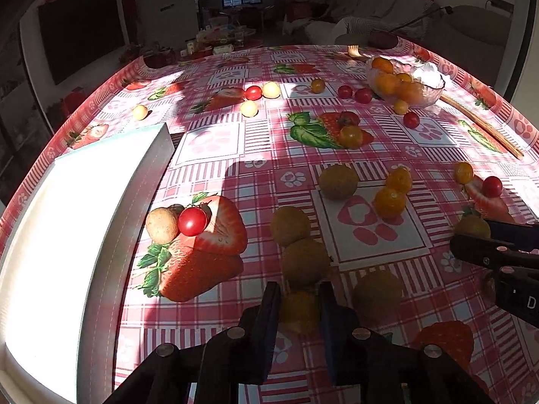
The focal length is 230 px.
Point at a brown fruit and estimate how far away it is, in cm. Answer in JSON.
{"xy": [306, 261], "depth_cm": 11.8}
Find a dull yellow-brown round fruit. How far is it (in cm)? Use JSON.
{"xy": [289, 225], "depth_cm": 13.5}
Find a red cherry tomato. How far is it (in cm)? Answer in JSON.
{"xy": [193, 222], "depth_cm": 14.0}
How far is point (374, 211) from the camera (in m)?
0.16
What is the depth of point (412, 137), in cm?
22.7
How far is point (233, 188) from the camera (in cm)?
17.6
